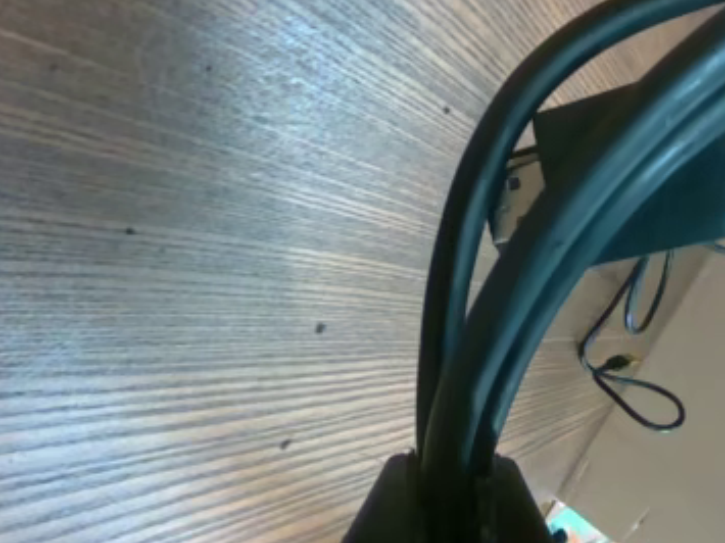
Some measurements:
(1) I'd like the distance from the camera to the spot at (536,456). In metres, please.
Solution: 0.674 m
(2) farther from camera: the spot at (513,60) than the spot at (609,317)? Write 1 for yes and 0 for no.
Solution: 0
(3) The spot at (364,415) is less than 0.5 m from camera, true? Write 1 for yes and 0 for no.
Solution: 1
(4) How far does the camera sit from the spot at (43,537) in metres?
Solution: 0.207 m
(5) Range to the spot at (74,141) in metres?
Solution: 0.146 m
(6) How far apart are the spot at (513,60) and the spot at (43,537) in real space, point to point in metres?
Solution: 0.221 m
(7) The spot at (205,499) is how far from the camera in metres?
Solution: 0.257 m
